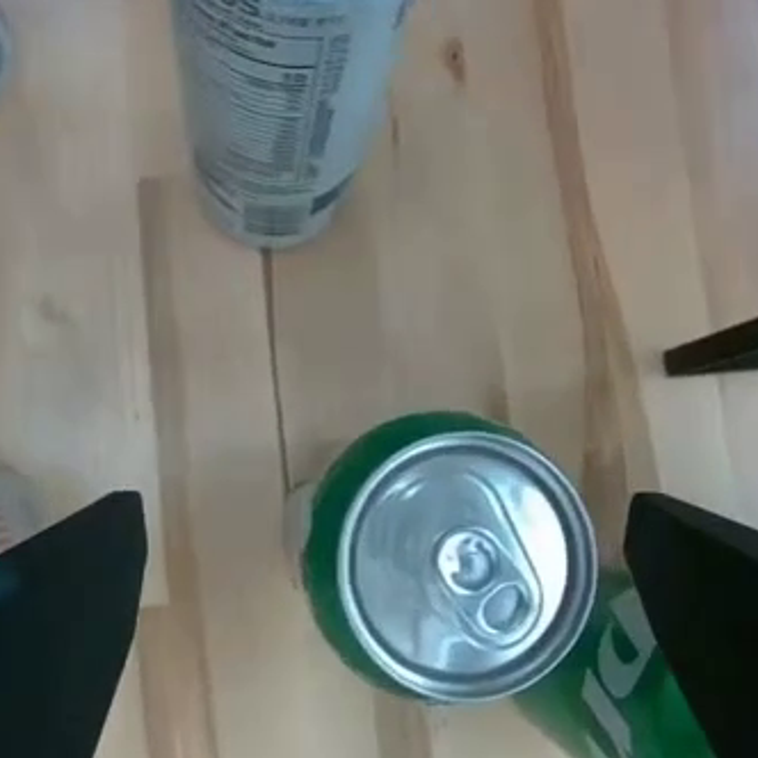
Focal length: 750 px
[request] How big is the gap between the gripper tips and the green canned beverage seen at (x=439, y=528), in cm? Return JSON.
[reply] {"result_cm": 4.3}
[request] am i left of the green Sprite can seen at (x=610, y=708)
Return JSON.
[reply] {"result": true}
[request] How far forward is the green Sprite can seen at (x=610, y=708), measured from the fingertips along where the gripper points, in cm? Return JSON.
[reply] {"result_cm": 5.1}
